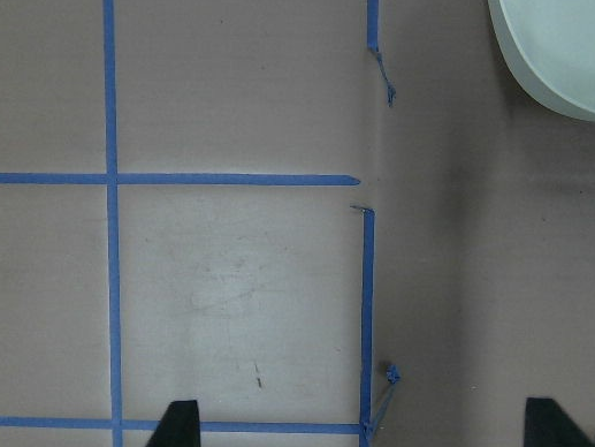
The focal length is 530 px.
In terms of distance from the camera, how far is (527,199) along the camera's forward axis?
48.3 centimetres

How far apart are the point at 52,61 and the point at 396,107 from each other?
320 millimetres

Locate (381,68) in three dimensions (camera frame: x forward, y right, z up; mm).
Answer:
(481, 76, 141)

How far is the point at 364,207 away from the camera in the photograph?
1.623ft

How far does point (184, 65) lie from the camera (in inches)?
19.47

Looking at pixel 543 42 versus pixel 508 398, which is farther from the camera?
pixel 508 398

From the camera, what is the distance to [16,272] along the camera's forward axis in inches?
20.64

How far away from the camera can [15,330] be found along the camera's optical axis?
0.530 metres

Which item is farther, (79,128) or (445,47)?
(79,128)

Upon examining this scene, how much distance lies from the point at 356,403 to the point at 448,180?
9.06 inches

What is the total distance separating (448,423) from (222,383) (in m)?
0.220

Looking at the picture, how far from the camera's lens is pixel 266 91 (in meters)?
0.492

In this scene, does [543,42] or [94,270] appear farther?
[94,270]

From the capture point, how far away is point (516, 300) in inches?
19.37

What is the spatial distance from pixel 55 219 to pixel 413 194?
1.108 feet

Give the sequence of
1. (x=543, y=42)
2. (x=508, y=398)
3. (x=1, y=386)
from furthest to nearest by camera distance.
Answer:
(x=1, y=386) > (x=508, y=398) > (x=543, y=42)

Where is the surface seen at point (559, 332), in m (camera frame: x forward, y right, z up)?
(0.492, 0.247, -0.103)

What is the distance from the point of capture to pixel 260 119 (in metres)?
0.494

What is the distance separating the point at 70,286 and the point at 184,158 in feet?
0.541

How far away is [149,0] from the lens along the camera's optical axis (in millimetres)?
491

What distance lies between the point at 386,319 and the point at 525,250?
5.71 inches

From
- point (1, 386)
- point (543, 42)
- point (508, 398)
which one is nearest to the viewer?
point (543, 42)

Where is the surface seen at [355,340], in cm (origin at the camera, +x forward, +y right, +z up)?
(50.7, 5.5, -11.1)
